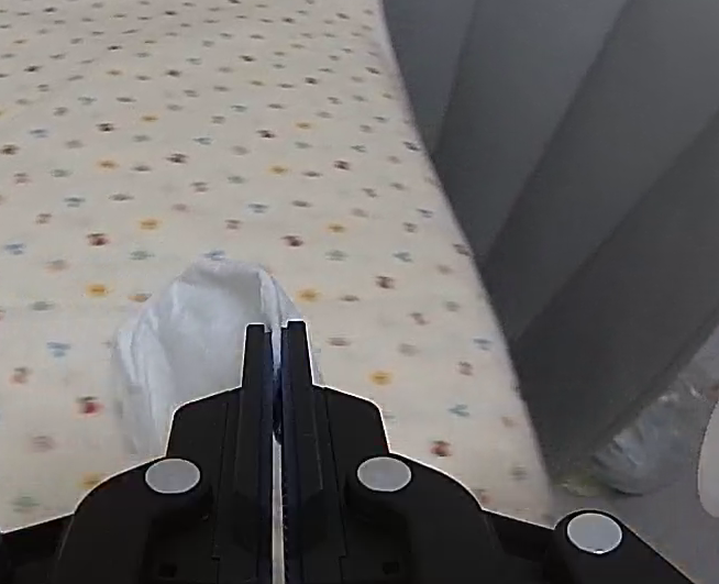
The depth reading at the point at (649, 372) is 50.8cm.
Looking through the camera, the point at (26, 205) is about 29.1cm away.
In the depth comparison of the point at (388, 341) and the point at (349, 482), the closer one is the point at (349, 482).
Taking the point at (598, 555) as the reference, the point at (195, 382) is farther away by 9.7cm.
